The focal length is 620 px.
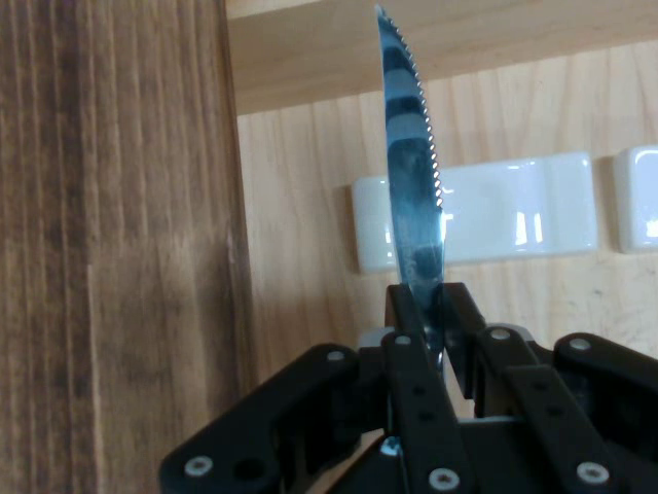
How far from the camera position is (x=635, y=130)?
286 mm

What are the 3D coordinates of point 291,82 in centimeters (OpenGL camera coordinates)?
(-1.8, 7.6, -29.0)

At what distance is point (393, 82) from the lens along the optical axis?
7.69 inches

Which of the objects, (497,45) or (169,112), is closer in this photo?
(169,112)

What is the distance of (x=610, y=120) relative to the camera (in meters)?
0.288

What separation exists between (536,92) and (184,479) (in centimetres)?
25.4

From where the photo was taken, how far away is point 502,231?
0.895ft

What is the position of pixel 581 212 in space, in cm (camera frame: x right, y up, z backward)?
(10.7, 1.4, -26.8)

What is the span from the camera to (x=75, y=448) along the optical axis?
198 millimetres

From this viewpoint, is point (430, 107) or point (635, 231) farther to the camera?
point (430, 107)

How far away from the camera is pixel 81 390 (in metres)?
0.200

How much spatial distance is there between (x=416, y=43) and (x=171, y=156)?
124 mm

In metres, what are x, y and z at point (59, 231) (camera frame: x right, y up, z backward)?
(-0.091, 0.005, -0.210)

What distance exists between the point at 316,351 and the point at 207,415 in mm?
63

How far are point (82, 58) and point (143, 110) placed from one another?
3.1cm

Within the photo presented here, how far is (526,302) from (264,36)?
0.161 meters

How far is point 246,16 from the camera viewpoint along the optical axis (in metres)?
0.233

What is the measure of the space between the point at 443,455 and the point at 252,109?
246 millimetres

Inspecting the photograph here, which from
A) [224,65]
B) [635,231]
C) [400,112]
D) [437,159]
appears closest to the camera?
[400,112]

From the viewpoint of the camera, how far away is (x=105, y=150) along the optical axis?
0.211 m

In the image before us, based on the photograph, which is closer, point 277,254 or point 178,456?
point 178,456

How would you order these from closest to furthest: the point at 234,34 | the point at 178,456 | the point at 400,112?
the point at 178,456, the point at 400,112, the point at 234,34

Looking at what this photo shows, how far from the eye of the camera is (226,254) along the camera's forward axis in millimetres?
199
